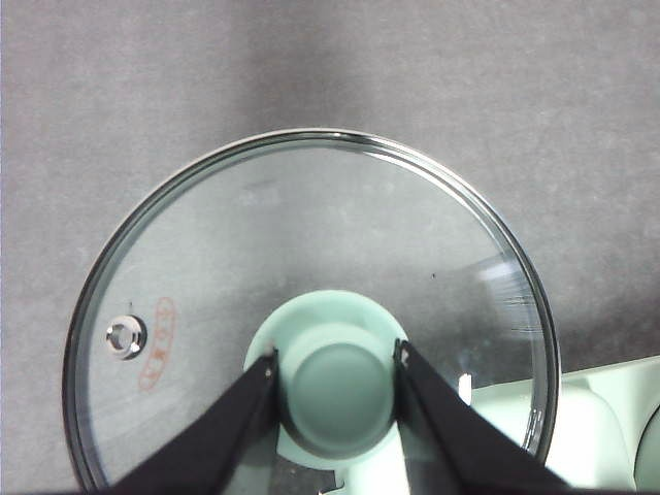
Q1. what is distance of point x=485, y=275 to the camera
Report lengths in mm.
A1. ~178 millimetres

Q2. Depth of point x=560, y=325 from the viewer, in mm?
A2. ~376 millimetres

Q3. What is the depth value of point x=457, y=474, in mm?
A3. ~72 millimetres

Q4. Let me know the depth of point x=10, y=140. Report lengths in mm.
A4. ~371 millimetres

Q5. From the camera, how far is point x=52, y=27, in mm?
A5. ~394 millimetres

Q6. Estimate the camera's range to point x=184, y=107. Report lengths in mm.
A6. ~389 millimetres

